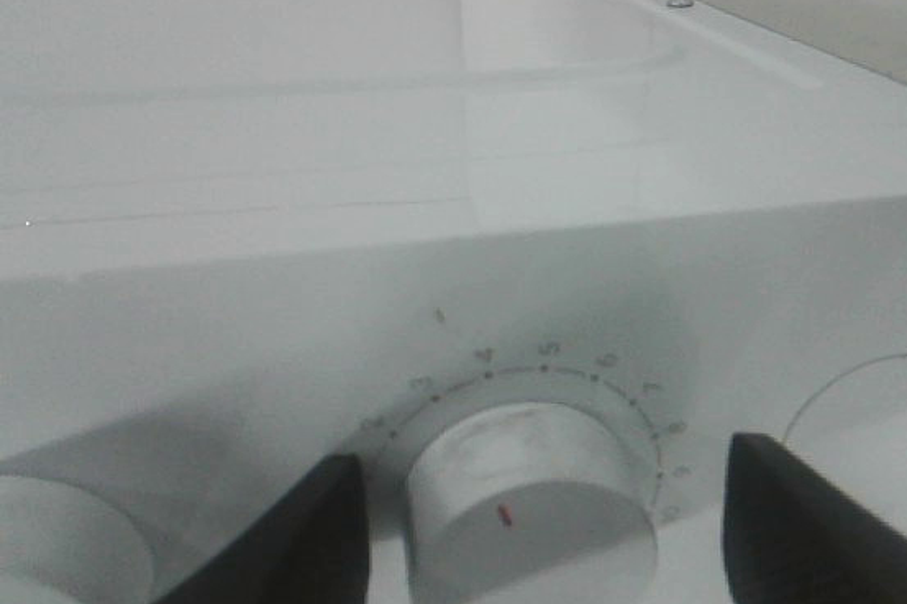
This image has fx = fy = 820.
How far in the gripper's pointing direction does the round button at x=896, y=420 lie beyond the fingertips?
2.0 centimetres.
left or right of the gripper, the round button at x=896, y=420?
Right.
